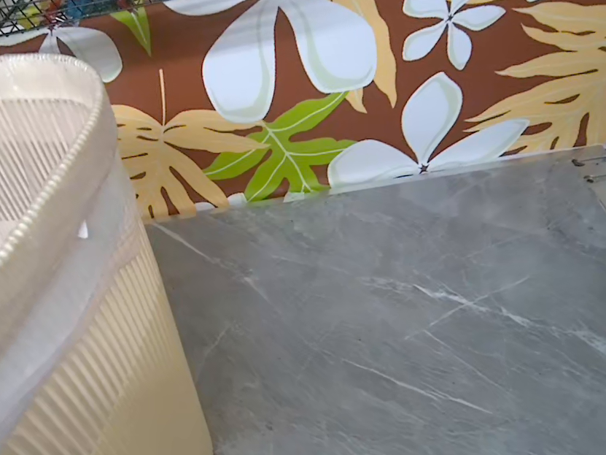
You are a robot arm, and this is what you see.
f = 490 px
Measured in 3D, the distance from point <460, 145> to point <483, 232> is 5.2 inches.
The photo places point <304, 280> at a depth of 20.7 inches.
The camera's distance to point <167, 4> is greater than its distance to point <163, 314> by 8.8 inches.
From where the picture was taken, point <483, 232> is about 21.6 inches away.
